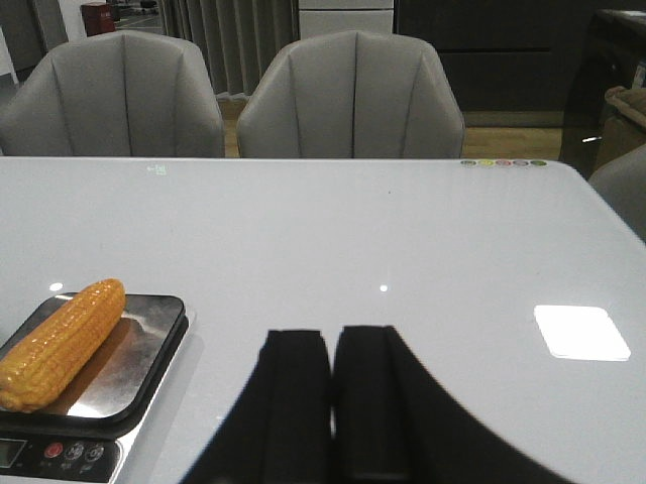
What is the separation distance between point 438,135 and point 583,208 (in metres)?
0.381

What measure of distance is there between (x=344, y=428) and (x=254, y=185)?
0.717 m

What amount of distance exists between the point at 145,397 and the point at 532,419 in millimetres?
293

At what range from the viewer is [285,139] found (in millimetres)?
1108

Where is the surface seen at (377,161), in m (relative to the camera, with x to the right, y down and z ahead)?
(0.097, -0.117, 0.850)

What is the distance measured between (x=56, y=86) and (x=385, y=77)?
2.392 feet

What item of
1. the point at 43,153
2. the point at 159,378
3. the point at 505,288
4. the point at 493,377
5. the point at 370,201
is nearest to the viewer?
the point at 159,378

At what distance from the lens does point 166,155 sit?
1.162m

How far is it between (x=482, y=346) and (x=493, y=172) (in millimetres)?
413

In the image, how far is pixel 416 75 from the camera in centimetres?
104.6

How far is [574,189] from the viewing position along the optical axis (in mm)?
732

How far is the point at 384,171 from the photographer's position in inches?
31.91

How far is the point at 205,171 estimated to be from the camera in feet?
2.738

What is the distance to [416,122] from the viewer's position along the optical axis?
104.8cm

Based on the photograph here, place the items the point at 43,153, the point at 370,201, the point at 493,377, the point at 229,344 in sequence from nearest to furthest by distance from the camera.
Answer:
the point at 493,377
the point at 229,344
the point at 370,201
the point at 43,153

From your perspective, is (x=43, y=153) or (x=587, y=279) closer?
(x=587, y=279)

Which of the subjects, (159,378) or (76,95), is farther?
(76,95)

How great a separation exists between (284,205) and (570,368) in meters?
0.421

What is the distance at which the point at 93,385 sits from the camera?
1.236ft

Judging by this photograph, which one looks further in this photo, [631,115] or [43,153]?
[631,115]

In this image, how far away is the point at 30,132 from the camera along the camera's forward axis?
1.086 m

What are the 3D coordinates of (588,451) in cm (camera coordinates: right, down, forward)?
(19.2, 15.8, 35.7)

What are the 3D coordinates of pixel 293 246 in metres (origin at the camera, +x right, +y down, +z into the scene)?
(-0.033, 0.020, 0.614)
